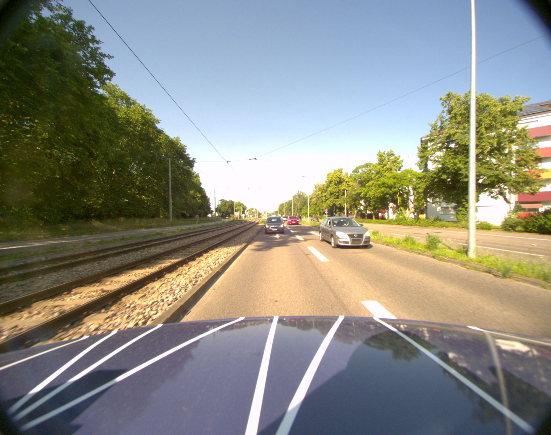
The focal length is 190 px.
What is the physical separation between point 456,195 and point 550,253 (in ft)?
46.2

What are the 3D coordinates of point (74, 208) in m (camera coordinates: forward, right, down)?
(21.01, -22.00, -1.17)

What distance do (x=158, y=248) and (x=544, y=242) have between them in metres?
19.6

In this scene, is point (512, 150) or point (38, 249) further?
point (512, 150)

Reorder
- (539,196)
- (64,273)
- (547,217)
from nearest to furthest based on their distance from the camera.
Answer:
(64,273) → (547,217) → (539,196)

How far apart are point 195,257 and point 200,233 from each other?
12.1 m

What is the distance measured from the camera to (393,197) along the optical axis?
3158 centimetres

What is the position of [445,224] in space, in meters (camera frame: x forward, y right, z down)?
(20.86, 18.25, 0.48)

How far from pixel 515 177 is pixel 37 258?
30.7m

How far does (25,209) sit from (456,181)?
36.9 metres

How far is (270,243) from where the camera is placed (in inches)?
450

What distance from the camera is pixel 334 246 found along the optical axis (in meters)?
9.47

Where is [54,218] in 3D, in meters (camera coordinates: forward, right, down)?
(17.65, -20.27, -0.08)

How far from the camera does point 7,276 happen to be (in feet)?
17.4

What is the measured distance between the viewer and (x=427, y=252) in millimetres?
7058

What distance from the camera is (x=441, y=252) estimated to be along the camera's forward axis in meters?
6.61

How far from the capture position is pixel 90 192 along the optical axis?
18454 millimetres

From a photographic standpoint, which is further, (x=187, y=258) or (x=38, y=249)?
(x=38, y=249)

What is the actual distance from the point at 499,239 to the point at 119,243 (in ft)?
70.9

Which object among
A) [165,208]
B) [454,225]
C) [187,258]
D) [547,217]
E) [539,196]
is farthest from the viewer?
[165,208]

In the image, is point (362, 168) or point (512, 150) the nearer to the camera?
point (512, 150)

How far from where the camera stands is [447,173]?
17688 mm

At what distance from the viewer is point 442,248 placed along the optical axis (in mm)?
7174
